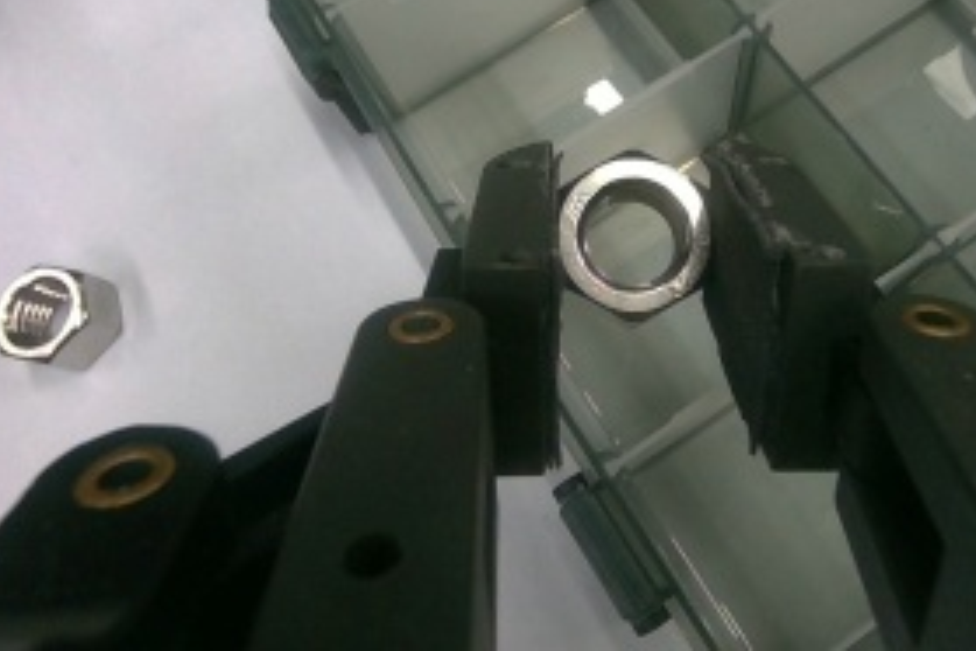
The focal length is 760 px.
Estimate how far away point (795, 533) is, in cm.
14.5
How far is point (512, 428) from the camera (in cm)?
8.1
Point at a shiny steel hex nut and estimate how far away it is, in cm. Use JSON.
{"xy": [57, 313], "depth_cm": 16.2}
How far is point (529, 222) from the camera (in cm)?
8.6
